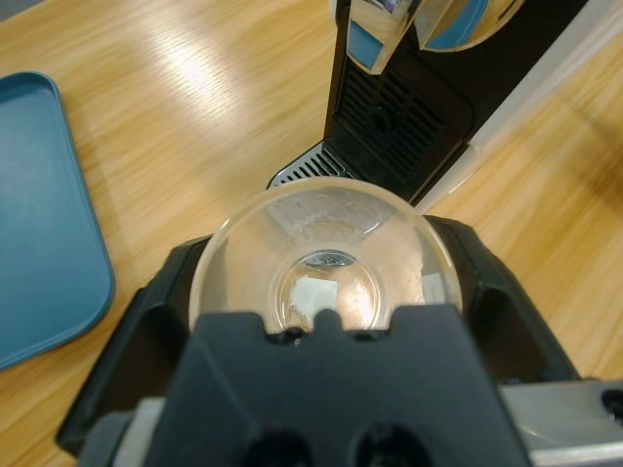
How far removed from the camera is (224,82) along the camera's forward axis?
265mm

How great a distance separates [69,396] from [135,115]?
0.220 m

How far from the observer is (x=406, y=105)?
5.79 inches

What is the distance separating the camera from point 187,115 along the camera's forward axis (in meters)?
0.251

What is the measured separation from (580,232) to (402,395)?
30.8cm

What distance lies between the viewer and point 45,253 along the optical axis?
20.4 centimetres

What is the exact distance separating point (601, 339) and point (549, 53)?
0.804 feet

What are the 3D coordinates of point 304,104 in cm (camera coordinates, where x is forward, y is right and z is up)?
(26.6, -1.3, 13.6)

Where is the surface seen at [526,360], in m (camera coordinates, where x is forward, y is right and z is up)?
(0.067, 0.048, -0.025)

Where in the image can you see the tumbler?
[327, 255]

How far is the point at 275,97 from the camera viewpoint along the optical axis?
26.5 cm

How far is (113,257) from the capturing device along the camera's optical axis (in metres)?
0.210

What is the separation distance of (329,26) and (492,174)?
22.3 cm

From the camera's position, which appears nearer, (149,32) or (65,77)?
(65,77)

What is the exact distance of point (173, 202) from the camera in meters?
0.227

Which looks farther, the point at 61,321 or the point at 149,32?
the point at 149,32

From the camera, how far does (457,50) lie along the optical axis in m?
0.102

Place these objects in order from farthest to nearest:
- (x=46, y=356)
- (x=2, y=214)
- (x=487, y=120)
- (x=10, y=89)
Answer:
(x=10, y=89)
(x=2, y=214)
(x=46, y=356)
(x=487, y=120)
